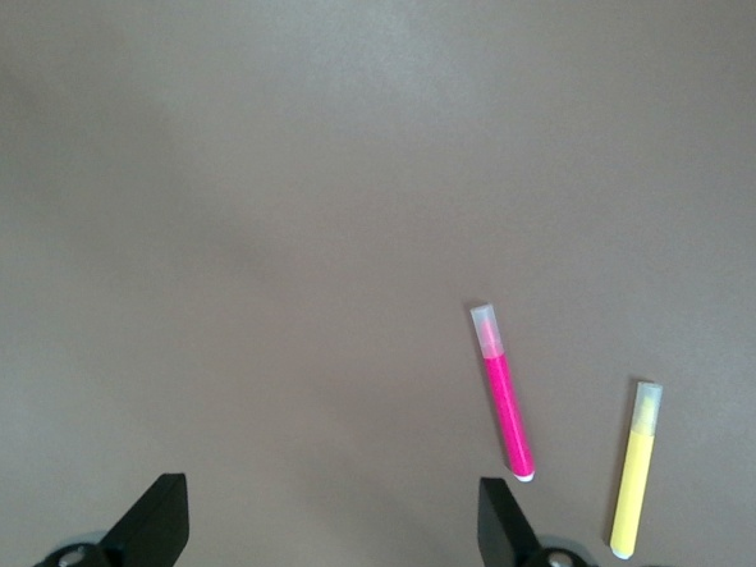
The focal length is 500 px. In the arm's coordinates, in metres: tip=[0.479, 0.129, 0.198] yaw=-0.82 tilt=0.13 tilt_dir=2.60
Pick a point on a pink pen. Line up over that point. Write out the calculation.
Pink pen: at (502, 387)
Spot straight below the gripper: (387, 348)
Gap right in the picture ≈ 0.082 m
Gap up in the picture ≈ -0.026 m
Picture right, in the arm's axes = (cos(yaw), sin(yaw)) = (cos(-0.82), sin(-0.82)) = (0.682, -0.731)
Picture up, in the arm's axes = (-sin(yaw), cos(yaw)) = (0.731, 0.682)
Move = gap right * picture right + gap up * picture up = 0.082 * (0.682, -0.731) + (-0.026) * (0.731, 0.682) = (0.037, -0.078) m
New position = tip + move = (0.479, 0.129) + (0.037, -0.078) = (0.516, 0.051) m
Distance to move = sqrt(0.037^2 + (-0.078)^2) = 0.086 m
Already lined up (within 0.02 m)? 0.086 >= 0.02, so no
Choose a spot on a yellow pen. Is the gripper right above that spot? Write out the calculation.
Yellow pen: at (646, 402)
Spot straight below the gripper: (387, 348)
Gap right in the picture ≈ 0.182 m
Gap up in the picture ≈ -0.036 m
Picture right, in the arm's axes = (cos(yaw), sin(yaw)) = (cos(-0.82), sin(-0.82)) = (0.682, -0.731)
Picture up, in the arm's axes = (-sin(yaw), cos(yaw)) = (0.731, 0.682)
Move = gap right * picture right + gap up * picture up = 0.182 * (0.682, -0.731) + (-0.036) * (0.731, 0.682) = (0.098, -0.158) m
New position = tip + move = (0.479, 0.129) + (0.098, -0.158) = (0.577, -0.029) m
Distance to move = sqrt(0.098^2 + (-0.158)^2) = 0.186 m
Lined up (within 0.02 m)? 0.186 >= 0.02, so no
